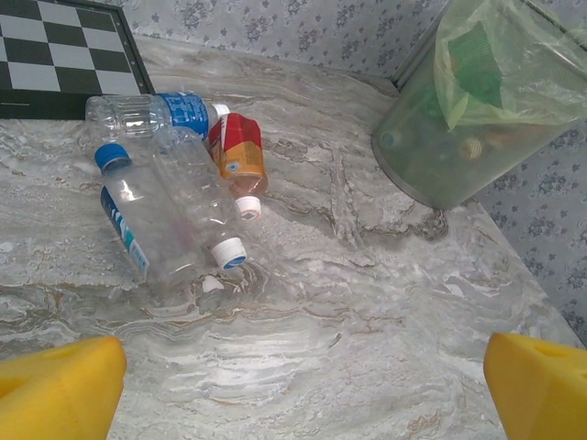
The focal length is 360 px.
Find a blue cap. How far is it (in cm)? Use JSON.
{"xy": [111, 151], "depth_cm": 35.6}
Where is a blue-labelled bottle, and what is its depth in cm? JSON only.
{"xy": [156, 234], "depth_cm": 31.6}
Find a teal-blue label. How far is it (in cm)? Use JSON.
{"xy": [188, 110], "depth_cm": 41.0}
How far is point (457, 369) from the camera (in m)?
0.447
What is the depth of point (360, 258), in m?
0.484
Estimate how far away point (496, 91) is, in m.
0.437
